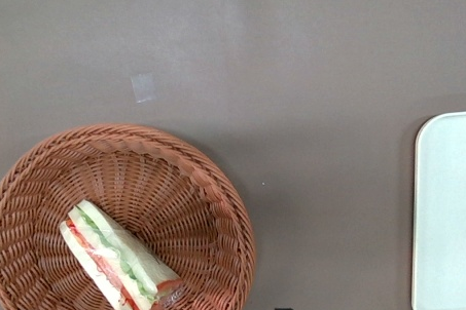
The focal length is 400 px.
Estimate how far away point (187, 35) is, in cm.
44.3
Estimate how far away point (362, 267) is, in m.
0.491
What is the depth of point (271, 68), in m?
0.447
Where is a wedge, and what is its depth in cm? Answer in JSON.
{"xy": [119, 264], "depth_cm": 39.6}
